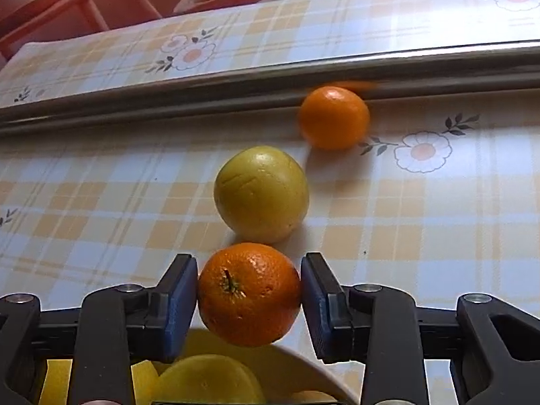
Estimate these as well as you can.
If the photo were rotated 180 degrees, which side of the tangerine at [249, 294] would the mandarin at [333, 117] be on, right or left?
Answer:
left
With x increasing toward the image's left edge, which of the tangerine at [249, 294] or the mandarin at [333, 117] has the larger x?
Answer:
the tangerine
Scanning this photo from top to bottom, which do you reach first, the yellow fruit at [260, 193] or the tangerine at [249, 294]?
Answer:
the yellow fruit
